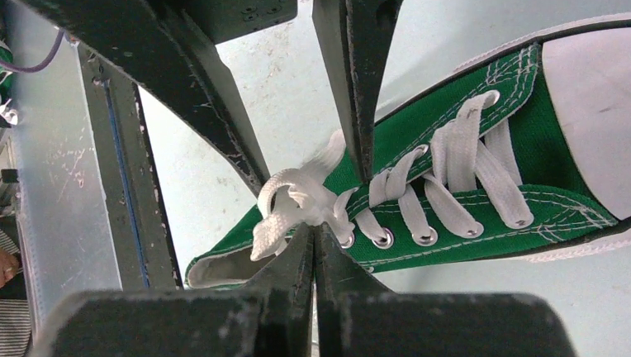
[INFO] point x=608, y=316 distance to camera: 0.151 metres.
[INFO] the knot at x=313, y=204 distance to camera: 0.140 metres.
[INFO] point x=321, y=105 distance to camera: 0.244 metres.
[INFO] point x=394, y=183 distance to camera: 0.147 metres.
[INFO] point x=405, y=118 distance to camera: 0.175 metres.
